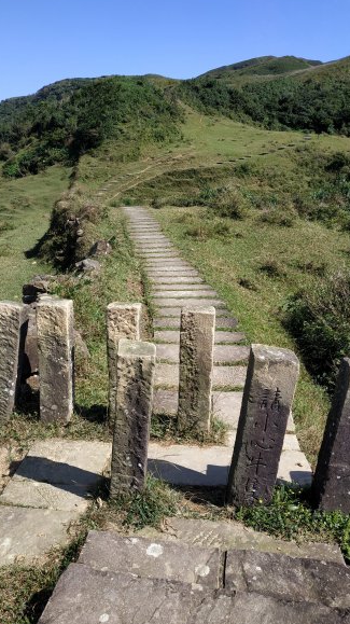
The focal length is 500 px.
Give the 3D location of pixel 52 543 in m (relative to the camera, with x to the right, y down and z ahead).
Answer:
(-0.75, 1.41, 3.09)

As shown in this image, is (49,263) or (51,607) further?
(49,263)

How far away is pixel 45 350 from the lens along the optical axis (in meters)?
4.02

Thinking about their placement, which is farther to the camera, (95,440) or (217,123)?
(217,123)

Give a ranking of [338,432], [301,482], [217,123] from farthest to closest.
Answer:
[217,123]
[301,482]
[338,432]

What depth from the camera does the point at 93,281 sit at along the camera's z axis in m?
8.30

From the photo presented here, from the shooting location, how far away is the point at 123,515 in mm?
3240

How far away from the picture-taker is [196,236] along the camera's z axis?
522 inches

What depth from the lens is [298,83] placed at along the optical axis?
49.1m

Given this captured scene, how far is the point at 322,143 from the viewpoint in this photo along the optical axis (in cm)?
3124

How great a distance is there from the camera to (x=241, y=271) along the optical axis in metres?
10.4

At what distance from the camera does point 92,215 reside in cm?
1505

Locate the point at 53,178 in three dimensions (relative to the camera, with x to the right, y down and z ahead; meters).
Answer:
(-7.18, -7.88, 29.64)

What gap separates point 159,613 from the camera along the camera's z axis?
2378 mm

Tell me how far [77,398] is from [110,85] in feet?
117

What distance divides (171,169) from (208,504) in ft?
79.6

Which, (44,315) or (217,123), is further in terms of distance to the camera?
(217,123)

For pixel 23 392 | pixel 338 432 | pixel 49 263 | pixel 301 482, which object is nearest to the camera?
pixel 338 432

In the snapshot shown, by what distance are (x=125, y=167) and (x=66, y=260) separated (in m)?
15.3

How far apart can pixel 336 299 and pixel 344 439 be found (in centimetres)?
478

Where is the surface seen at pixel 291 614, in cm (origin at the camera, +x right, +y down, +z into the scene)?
(55, 143, 239)

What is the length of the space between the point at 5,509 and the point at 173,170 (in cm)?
2399

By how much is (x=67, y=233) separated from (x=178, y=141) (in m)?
18.5
